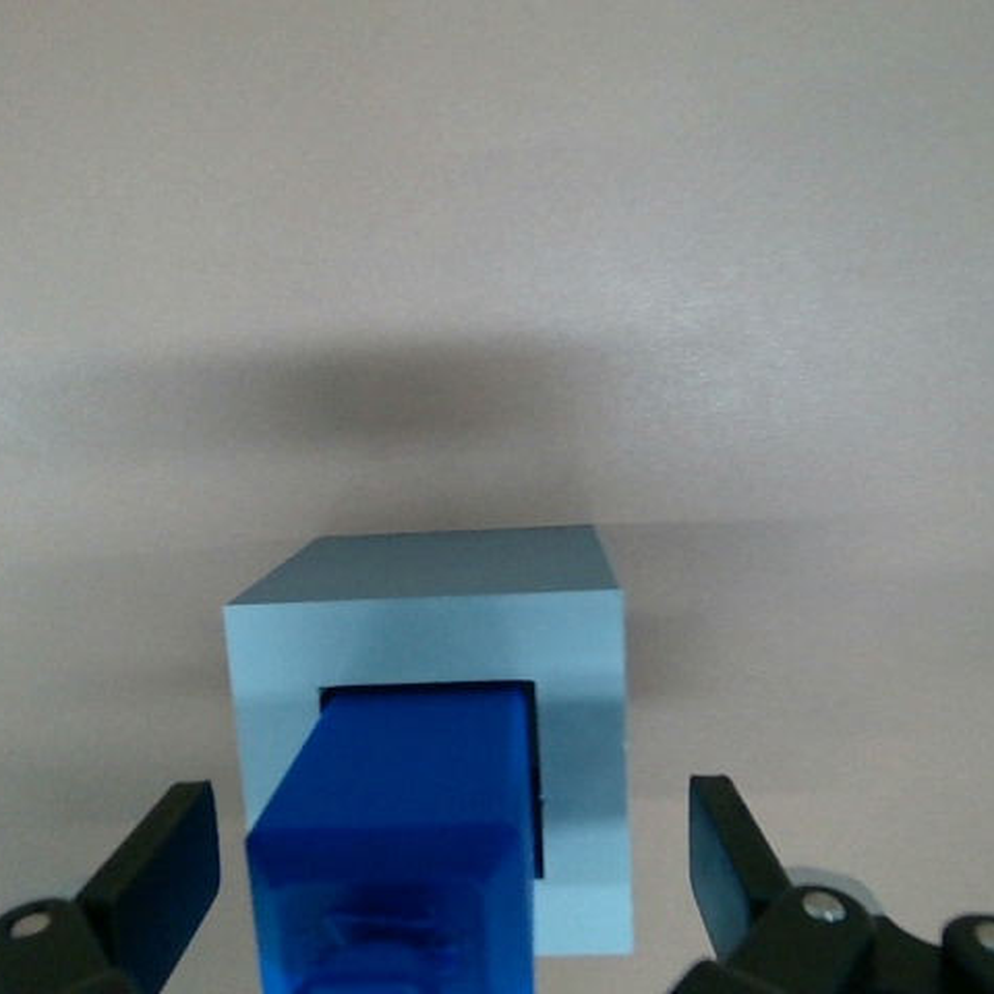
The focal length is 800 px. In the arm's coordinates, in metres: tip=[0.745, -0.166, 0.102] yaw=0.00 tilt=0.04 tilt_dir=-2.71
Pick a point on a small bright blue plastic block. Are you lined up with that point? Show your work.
Small bright blue plastic block: pixel (392, 837)
Where the gripper would land: (460, 772)
Offset right in the picture ≈ -0.008 m
Offset up in the picture ≈ 0.002 m
Picture right, in the arm's axes = (cos(yaw), sin(yaw)) = (cos(0.00), sin(0.00)) = (1.000, 0.000)
Picture up, in the arm's axes = (-sin(yaw), cos(yaw)) = (0.000, 1.000)
Move = offset right × picture right + offset up × picture up = -0.008 × (1.000, 0.000) + 0.002 × (0.000, 1.000) = (-0.008, 0.002) m
Target = tip + move = (0.745, -0.166) + (-0.008, 0.002) = (0.737, -0.164) m
Length of the move = √((-0.008)² + 0.002²) = 0.008 m
Lined up (within 0.02 m)? 0.008 < 0.02, so yes
